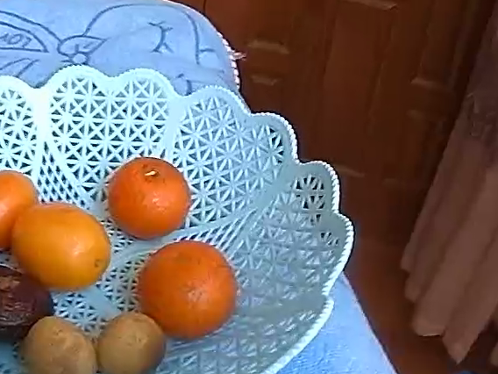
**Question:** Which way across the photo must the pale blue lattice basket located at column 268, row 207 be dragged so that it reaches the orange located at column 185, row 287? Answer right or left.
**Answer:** left

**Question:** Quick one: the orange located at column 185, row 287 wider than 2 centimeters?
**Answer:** Yes.

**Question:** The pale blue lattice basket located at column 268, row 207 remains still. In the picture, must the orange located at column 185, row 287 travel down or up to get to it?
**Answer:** up

